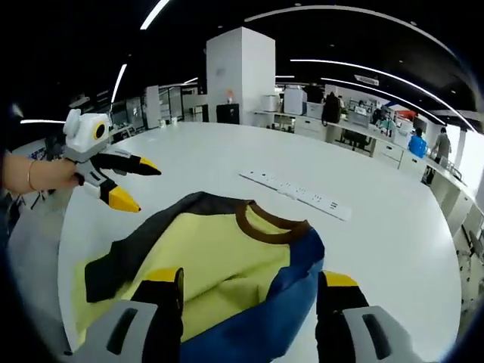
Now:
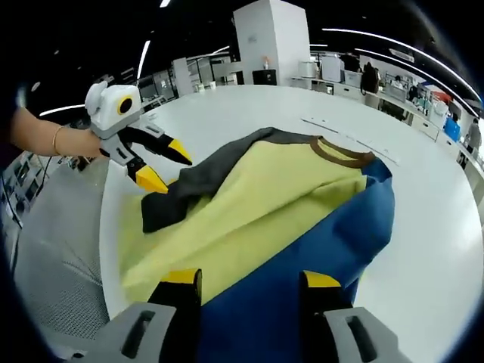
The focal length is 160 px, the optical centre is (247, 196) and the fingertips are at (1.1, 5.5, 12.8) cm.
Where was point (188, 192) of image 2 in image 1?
[115, 272]
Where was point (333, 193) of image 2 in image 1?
[235, 294]
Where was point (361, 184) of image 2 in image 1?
[263, 290]
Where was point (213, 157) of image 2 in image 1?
[140, 230]
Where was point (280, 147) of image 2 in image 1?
[203, 220]
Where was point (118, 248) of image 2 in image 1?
[73, 309]
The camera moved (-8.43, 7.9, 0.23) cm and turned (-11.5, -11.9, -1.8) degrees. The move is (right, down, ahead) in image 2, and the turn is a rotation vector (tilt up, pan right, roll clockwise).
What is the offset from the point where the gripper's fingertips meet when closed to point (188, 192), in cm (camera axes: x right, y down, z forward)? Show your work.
In image 1: (115, 272)
Lens distortion: too large to triangulate
Estimated depth ≈ 21.3 cm
Right of the camera ≈ -8.2 cm
Down from the camera ≈ -0.6 cm
From the fingertips = (right, down, depth) - fingertips = (-8.2, -0.6, 21.3) - (1.1, 5.5, 12.8) = (-9.3, -6.1, 8.5) cm
Is that point where the fingertips would close? no
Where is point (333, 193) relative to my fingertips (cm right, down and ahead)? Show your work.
In image 1: (235, 294)
Lens distortion: too large to triangulate
Estimated depth ≈ 17.9 cm
Right of the camera ≈ 10.6 cm
Down from the camera ≈ -0.3 cm
From the fingertips = (right, down, depth) - fingertips = (10.6, -0.3, 17.9) - (1.1, 5.5, 12.8) = (9.5, -5.8, 5.1) cm
Is that point where the fingertips would close? no
